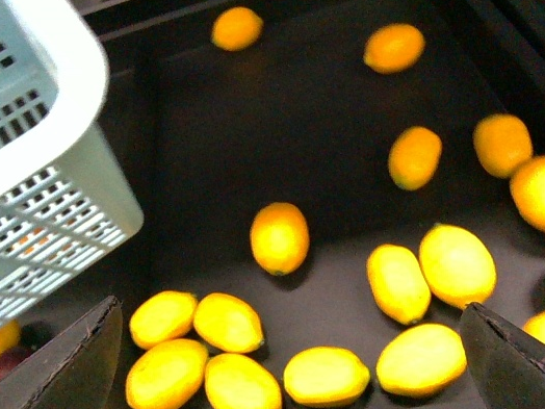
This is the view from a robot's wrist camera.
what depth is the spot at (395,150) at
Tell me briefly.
I'd estimate 18.8 inches.
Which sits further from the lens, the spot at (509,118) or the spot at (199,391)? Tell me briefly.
The spot at (509,118) is the more distant one.
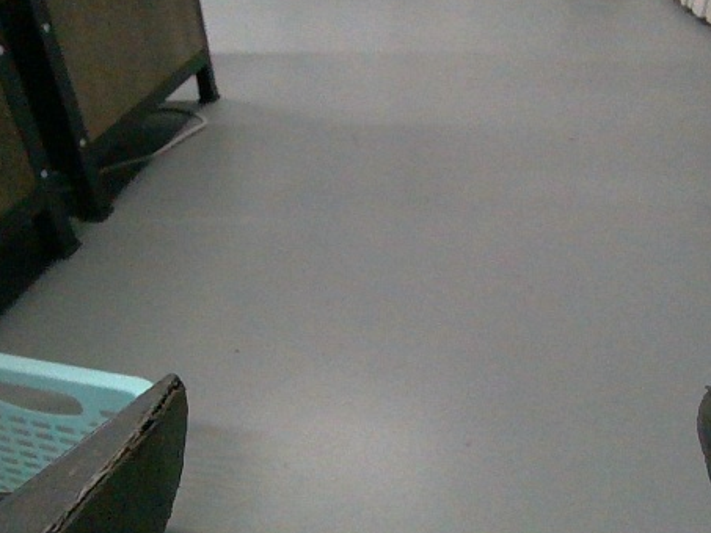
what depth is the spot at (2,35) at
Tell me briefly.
I'd estimate 37.4 inches.
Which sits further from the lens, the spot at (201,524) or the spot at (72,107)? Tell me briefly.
The spot at (72,107) is the more distant one.
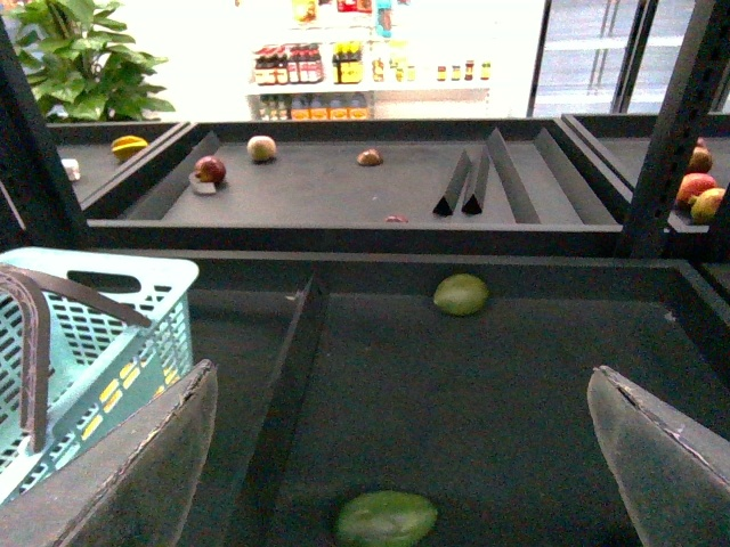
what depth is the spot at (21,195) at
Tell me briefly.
I'd estimate 30.9 inches.
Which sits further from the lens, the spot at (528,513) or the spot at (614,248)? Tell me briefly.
The spot at (614,248) is the more distant one.
